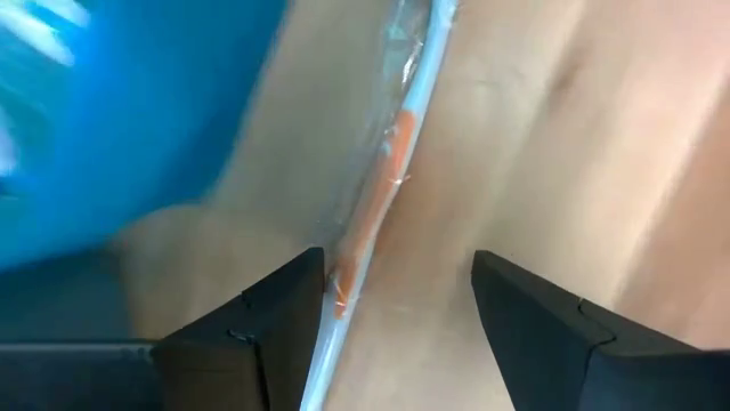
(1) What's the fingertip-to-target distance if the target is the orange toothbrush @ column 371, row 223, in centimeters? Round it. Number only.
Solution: 2
